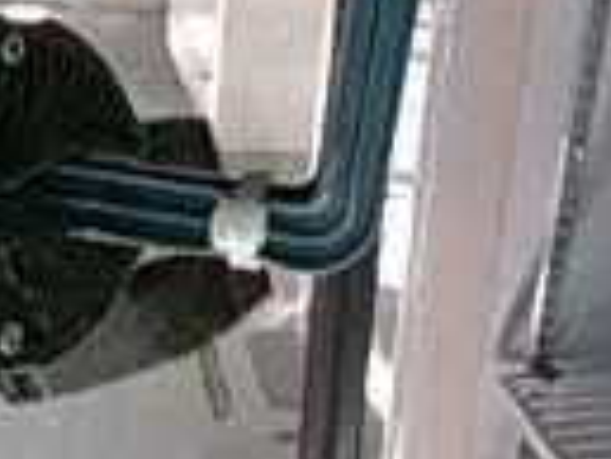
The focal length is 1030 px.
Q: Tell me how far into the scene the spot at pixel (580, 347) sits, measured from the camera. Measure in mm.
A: Roughly 681 mm.
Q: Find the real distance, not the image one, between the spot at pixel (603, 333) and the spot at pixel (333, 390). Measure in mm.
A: Roughly 190 mm.
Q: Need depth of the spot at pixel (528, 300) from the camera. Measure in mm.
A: Roughly 660 mm.
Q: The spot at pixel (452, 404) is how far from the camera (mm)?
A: Roughly 679 mm.
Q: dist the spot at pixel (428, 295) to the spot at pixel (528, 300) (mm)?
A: Roughly 69 mm.
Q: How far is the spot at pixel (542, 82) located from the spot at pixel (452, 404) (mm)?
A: Roughly 222 mm.
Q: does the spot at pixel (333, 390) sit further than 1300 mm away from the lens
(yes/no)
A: No.
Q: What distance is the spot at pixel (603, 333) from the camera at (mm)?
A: Roughly 681 mm.
